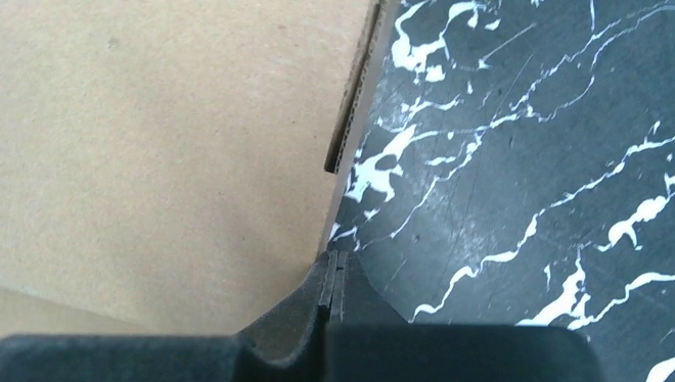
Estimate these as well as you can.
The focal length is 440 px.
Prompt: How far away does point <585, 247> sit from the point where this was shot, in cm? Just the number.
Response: 18.6

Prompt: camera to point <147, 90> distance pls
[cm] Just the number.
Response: 18.8

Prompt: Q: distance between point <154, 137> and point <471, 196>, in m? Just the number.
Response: 0.136

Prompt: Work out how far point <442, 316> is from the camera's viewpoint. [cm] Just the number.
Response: 19.2

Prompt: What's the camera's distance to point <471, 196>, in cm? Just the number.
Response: 18.7

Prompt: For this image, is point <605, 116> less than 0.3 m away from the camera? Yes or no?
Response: yes

